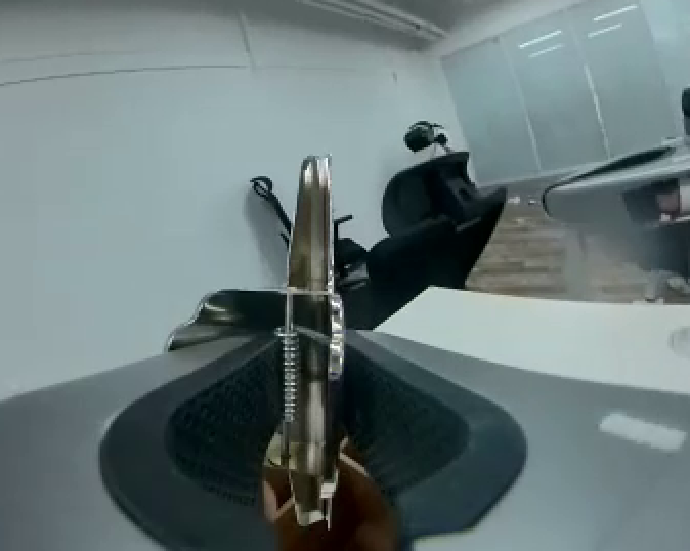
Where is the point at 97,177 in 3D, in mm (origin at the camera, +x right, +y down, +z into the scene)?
(-2867, -995, 2792)

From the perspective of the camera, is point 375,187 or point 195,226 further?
point 375,187

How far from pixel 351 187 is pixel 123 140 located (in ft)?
13.075

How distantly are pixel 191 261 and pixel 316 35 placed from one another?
5030 millimetres

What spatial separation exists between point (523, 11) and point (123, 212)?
1034.9 cm

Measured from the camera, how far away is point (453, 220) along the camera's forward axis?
1458 millimetres

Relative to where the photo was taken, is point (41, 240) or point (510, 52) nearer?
point (41, 240)

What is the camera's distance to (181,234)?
11.824 ft

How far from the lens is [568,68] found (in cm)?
623.7

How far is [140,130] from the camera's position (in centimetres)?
305.2

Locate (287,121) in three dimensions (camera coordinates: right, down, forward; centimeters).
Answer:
(-92.9, -252.7, 462.9)

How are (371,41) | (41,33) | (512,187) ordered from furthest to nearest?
1. (512,187)
2. (371,41)
3. (41,33)

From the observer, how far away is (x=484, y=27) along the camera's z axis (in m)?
6.767

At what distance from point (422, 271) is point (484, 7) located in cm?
954.7

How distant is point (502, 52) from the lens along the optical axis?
6917mm

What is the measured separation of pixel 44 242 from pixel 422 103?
29.347ft

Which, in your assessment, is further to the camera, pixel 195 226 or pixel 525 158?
pixel 525 158

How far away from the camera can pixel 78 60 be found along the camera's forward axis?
2.326 metres

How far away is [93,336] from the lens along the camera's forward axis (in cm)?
297.9

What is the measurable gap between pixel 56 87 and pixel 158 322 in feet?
10.408

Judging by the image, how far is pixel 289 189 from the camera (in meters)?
4.747

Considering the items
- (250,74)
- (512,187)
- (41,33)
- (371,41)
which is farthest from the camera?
(512,187)

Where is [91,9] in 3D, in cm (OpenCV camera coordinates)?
(-330.4, -327.5, 222.0)
